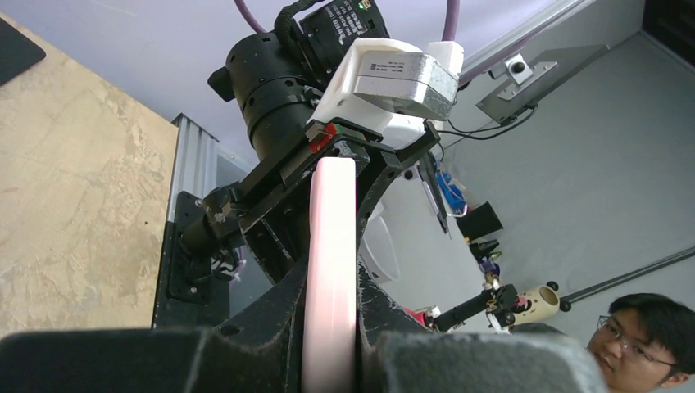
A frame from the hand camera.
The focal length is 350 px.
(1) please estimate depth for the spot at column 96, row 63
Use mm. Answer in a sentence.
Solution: From where the picture was taken, the spot at column 96, row 63 is about 596 millimeters away.
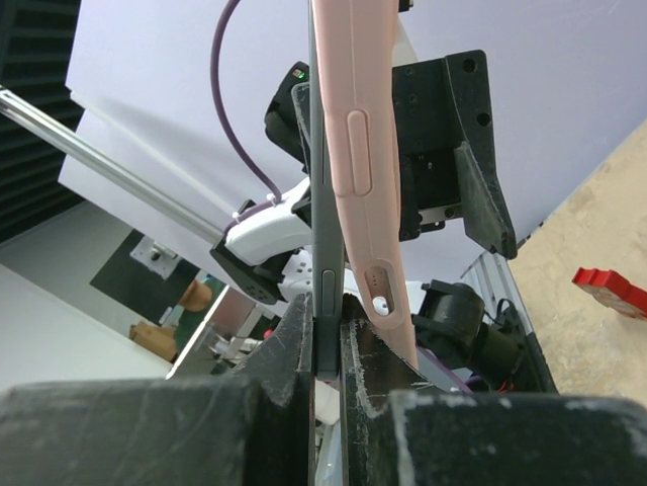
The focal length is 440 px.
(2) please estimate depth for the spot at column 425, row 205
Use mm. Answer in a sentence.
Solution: From where the picture was taken, the spot at column 425, row 205 is about 271 millimeters away.
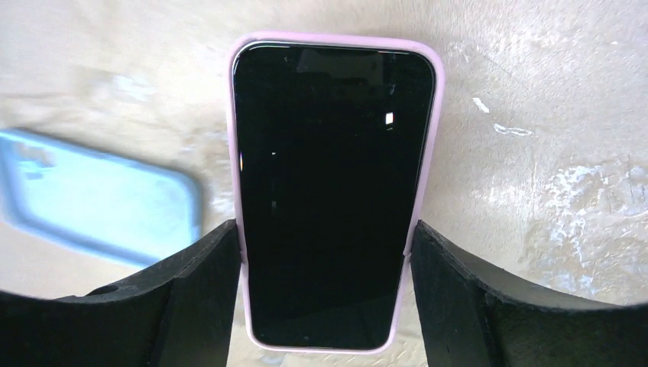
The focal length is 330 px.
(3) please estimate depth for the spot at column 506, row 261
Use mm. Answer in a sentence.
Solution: From where the picture was taken, the spot at column 506, row 261 is about 182 millimeters away.
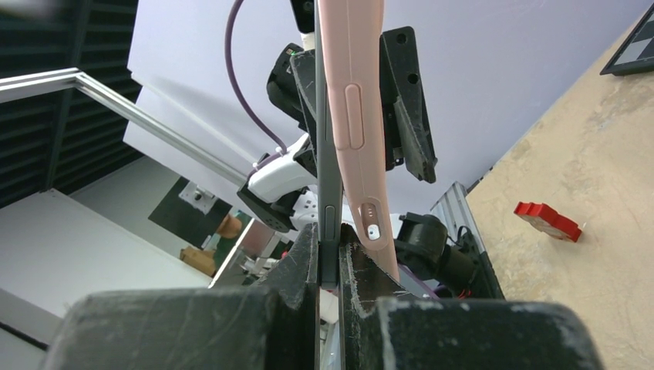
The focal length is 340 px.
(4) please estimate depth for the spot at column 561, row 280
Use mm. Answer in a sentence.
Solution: From where the picture was taken, the spot at column 561, row 280 is about 409 millimeters away.
